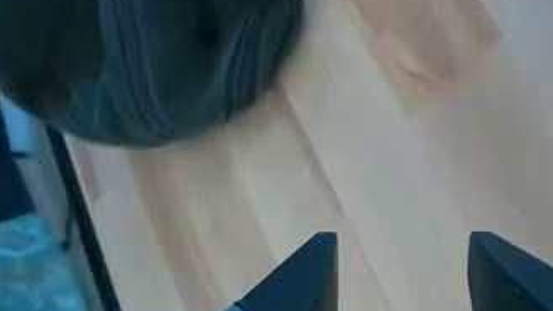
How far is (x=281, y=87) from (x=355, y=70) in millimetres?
41

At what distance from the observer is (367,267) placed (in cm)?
20.2

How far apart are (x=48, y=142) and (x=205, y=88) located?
0.696ft

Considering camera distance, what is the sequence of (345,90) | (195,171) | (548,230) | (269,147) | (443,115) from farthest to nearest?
(195,171)
(269,147)
(345,90)
(443,115)
(548,230)

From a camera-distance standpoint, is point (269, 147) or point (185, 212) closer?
point (269, 147)

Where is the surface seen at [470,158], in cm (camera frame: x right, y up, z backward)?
(6.2, -0.1, -16.9)

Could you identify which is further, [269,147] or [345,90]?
[269,147]

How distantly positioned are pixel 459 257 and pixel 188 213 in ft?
0.503

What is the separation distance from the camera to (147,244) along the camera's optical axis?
1.041 feet

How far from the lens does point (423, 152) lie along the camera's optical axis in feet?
0.599

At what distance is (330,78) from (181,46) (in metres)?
0.074

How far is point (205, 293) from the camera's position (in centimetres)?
27.9

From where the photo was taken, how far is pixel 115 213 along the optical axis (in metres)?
0.344

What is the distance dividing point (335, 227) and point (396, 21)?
81mm

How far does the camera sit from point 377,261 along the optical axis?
19.8cm

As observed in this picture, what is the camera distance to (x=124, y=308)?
342mm

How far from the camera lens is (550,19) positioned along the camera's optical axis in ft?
0.490

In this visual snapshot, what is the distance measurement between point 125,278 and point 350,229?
18.0cm

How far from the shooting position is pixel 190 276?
0.289 metres

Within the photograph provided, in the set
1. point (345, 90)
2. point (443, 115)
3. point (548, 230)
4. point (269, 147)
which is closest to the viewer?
point (548, 230)

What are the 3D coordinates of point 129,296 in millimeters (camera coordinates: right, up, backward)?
(-84, -83, -336)

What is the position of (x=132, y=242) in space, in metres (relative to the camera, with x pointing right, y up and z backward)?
(-0.080, -0.050, -0.330)
